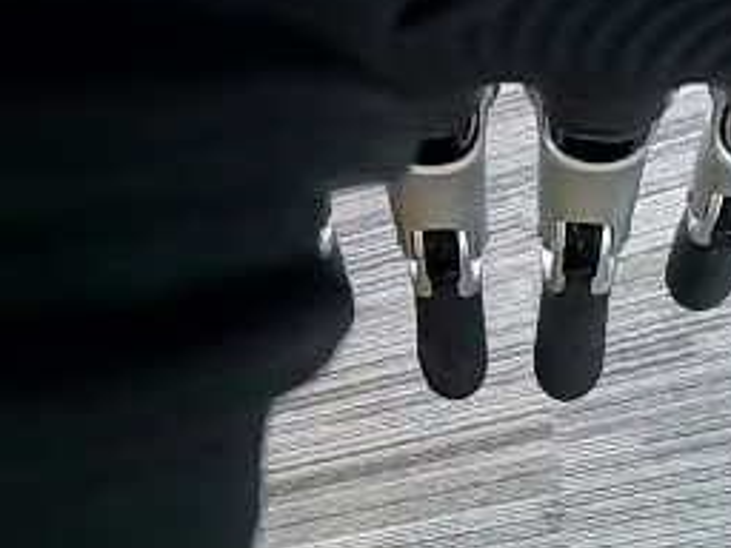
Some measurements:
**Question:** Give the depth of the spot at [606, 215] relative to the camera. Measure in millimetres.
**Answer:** 146

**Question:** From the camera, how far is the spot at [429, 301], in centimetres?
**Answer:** 16

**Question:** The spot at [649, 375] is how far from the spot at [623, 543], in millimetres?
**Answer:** 117

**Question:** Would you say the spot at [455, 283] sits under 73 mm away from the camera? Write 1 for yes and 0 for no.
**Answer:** 0

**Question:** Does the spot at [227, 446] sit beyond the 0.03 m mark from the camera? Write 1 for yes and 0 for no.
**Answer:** 1

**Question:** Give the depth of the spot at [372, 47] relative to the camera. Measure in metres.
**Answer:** 0.05

